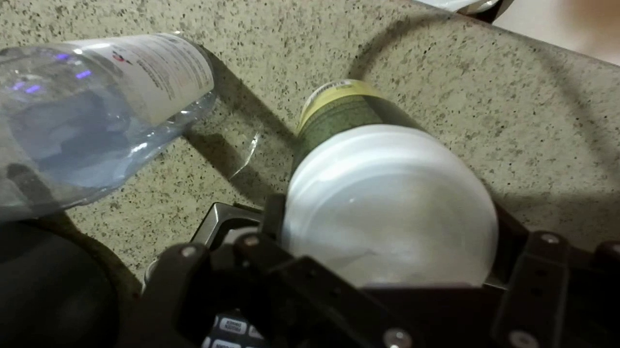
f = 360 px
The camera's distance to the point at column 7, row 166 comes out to 13.9 cm.
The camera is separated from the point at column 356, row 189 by 13.0 cm.
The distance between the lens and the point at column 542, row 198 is 37.8 cm.
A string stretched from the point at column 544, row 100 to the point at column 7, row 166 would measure 39.8 cm.
